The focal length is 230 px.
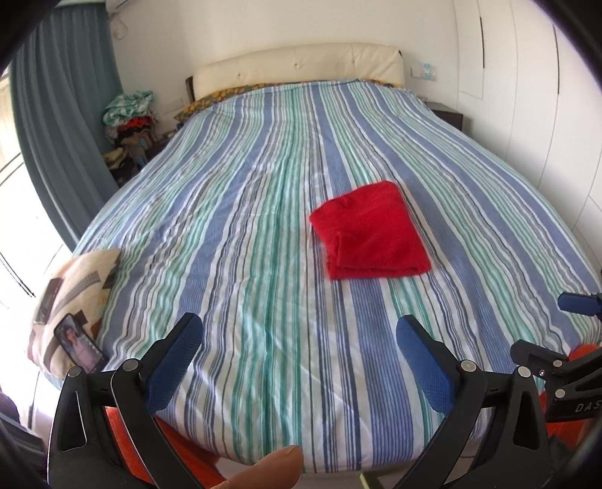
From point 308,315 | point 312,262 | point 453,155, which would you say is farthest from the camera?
point 453,155

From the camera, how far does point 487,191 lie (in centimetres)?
51.8

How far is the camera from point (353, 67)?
1299 millimetres

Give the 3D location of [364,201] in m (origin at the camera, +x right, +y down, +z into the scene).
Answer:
(0.164, -0.115, 0.532)

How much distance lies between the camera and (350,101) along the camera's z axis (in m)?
1.248

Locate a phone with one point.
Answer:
(81,344)

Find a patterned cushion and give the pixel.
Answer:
(72, 301)

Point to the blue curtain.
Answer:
(64, 113)

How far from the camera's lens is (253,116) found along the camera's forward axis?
1304 millimetres

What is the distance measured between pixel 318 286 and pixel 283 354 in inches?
5.43

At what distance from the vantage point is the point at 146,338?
371 millimetres

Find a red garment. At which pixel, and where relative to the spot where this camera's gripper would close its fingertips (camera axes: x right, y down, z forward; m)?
[371, 231], offset (0.155, -0.071, 0.333)

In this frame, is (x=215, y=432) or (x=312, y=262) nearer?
(x=215, y=432)

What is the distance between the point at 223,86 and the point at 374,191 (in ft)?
5.200

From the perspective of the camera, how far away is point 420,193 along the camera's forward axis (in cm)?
55.8

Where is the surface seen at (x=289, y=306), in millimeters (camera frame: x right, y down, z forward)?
(-12, 97, 389)

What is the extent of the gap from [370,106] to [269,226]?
46.76 inches

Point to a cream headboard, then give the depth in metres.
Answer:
[301,66], 1.302 metres

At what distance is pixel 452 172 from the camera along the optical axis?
2.006ft

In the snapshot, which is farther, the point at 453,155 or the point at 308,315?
the point at 453,155

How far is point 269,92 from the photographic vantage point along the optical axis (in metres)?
1.359

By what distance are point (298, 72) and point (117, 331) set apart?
5.884 feet

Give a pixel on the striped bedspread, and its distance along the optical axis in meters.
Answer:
(245,226), 0.563 meters
